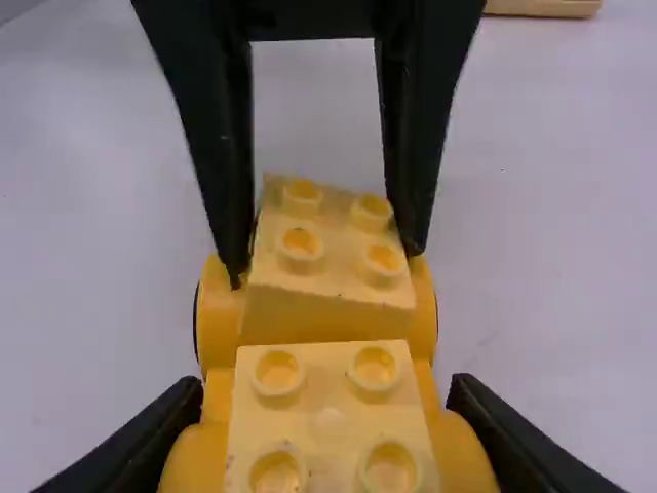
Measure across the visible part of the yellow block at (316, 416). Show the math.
Real span ≈ 3.3 cm
Edges: (231, 416), (424, 416)
Span in pixels = 424 − 231 = 193 px
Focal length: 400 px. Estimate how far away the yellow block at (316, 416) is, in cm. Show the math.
Distance from the camera = focal length × real span / span in pixels = 400 × 3.3 / 193 = 6.8 cm
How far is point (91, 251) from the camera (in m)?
0.147
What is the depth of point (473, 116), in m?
0.228
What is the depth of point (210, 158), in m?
0.081
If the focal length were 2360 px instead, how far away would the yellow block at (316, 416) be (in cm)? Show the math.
Distance from the camera = focal length × real span / span in pixels = 2360 × 3.3 / 193 = 40.4 cm
